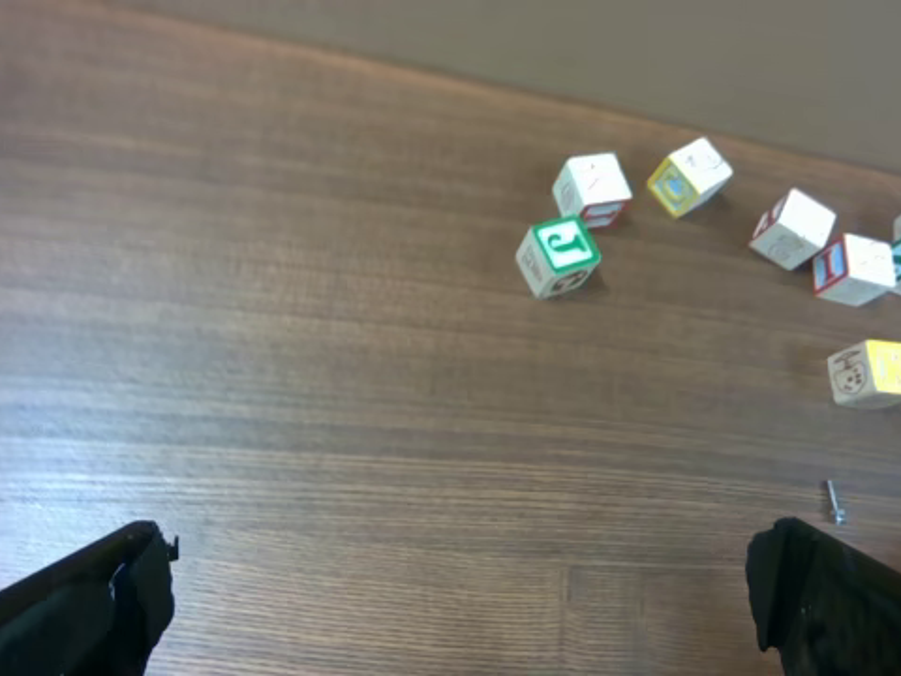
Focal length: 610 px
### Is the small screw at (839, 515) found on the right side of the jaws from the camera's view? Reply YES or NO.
YES

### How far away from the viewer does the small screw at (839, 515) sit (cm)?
31.8 centimeters

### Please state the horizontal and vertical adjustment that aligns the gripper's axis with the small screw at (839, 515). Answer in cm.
19.6 centimeters to the right, 15.1 centimeters down

